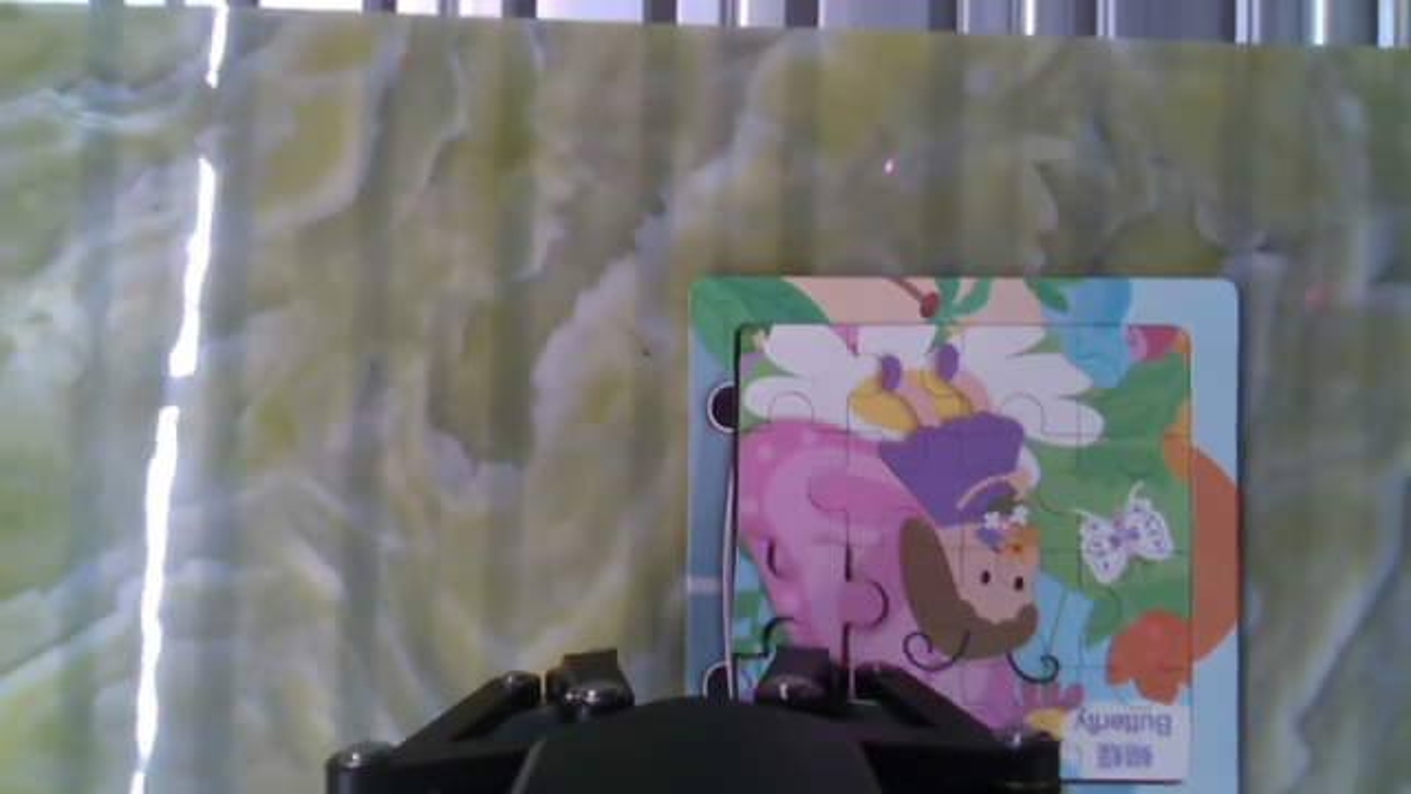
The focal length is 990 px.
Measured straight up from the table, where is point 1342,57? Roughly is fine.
Point 1342,57 is 0 cm above the table.
